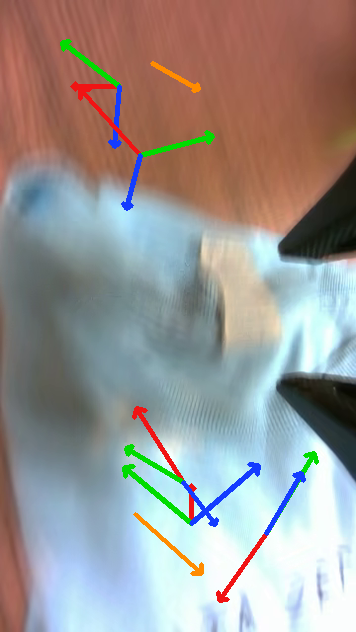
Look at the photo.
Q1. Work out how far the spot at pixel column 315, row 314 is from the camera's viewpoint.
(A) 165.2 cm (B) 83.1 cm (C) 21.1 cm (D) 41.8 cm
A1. C

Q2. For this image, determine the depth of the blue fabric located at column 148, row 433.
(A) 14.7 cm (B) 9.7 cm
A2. A

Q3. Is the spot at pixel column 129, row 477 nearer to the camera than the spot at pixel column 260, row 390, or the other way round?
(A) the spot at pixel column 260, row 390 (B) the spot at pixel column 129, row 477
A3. B

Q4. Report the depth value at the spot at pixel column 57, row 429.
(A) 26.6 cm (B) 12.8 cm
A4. B

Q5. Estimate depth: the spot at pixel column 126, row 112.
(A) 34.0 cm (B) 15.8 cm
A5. B

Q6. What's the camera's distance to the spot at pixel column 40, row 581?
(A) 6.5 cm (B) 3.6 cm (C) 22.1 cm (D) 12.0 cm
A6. D

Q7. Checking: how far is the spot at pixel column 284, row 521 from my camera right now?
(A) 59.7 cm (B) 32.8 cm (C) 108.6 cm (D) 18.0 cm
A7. D

